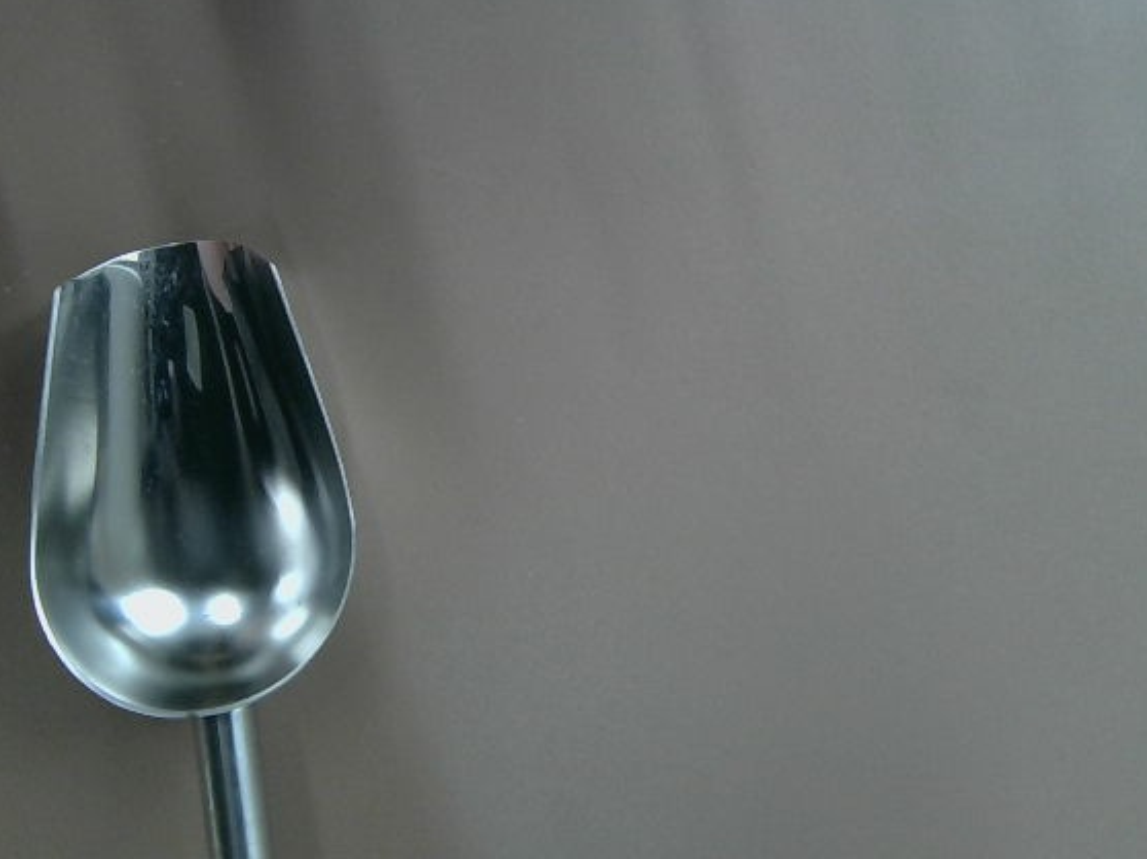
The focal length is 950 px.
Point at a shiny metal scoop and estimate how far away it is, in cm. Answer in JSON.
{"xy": [186, 488], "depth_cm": 30.9}
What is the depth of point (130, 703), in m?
0.284
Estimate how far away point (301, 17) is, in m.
0.323
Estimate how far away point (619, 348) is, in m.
0.337
